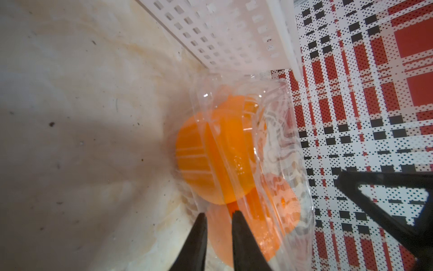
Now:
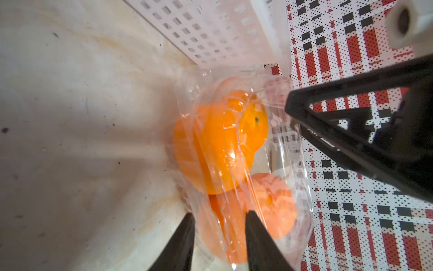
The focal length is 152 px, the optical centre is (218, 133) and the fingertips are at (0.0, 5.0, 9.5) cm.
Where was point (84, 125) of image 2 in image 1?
[114, 123]
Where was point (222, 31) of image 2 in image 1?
[238, 39]
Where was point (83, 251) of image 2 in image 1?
[110, 241]
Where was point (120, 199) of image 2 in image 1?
[142, 194]
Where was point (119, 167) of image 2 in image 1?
[142, 163]
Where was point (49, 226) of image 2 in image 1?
[83, 214]
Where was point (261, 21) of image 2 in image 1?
[279, 28]
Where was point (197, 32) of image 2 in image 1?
[214, 40]
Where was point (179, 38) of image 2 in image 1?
[196, 46]
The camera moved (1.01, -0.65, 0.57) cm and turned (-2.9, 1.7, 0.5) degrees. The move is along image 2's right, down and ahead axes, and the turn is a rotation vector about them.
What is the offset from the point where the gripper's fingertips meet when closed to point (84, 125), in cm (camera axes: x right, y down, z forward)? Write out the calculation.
In image 1: (114, 123)
Lens distortion: small
With the camera's turn undone = (114, 123) rotated by (2.9, -1.7, -0.5) degrees = (107, 116)
Shift in x = 107 - 84 = 23 px
Pixels from centre = 107 - 218 = -111 px
Depth = (focal length * move right - pixels from centre * move ahead) / shift = (152 * 1.01 - (-111) * 0.57) / 23 = (153.52 - (-63.27)) / 23 = 216.79 / 23 = 9.4 cm
Right of the camera = (x - centre x) * depth / focal length = (84 - 218) * 9.4 / 152 = -8.3 cm
Down from the camera = (y - centre y) * depth / focal length = (125 - 133) * 9.4 / 152 = -0.5 cm
From the fingertips = (right, down, depth) - fingertips = (-8.3, -0.5, 9.4) - (0.0, 5.0, 9.5) = (-8.3, -5.5, -0.1) cm
If I closed now, would that point be between the fingertips? no
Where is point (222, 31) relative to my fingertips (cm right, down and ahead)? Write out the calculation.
In image 1: (238, 39)
Lens distortion: small
With the camera's turn undone = (238, 39) rotated by (2.9, -1.7, -0.5) degrees = (233, 28)
Shift in x = 233 - 222 = 11 px
Pixels from centre = 233 - 218 = 15 px
Depth = (focal length * move right - pixels from centre * move ahead) / shift = (152 * 1.01 - 15 * 0.57) / 11 = (153.52 - 8.55) / 11 = 144.97 / 11 = 13.2 cm
Right of the camera ~ 0.3 cm
Down from the camera ~ -8.3 cm
From the fingertips = (right, down, depth) - fingertips = (0.3, -8.3, 13.2) - (0.0, 5.0, 9.5) = (0.3, -13.3, 3.7) cm
If I closed now, would that point be between the fingertips? no
